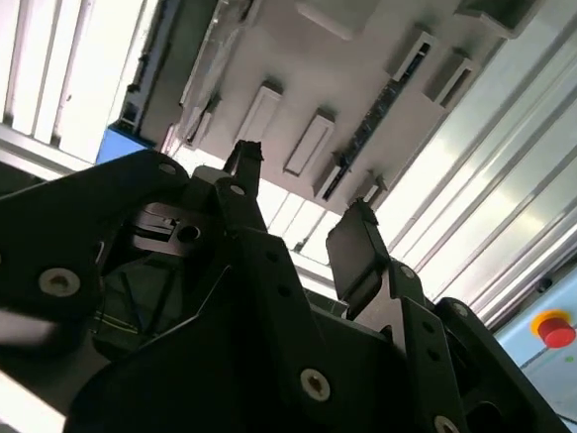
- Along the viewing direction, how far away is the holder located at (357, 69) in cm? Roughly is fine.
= 29
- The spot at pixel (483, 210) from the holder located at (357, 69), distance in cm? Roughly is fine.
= 18
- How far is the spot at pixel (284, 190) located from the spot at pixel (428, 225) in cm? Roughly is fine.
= 14
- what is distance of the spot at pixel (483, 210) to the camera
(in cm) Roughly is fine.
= 37
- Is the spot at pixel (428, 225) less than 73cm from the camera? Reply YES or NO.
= YES
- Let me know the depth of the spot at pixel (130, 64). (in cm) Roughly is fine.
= 30
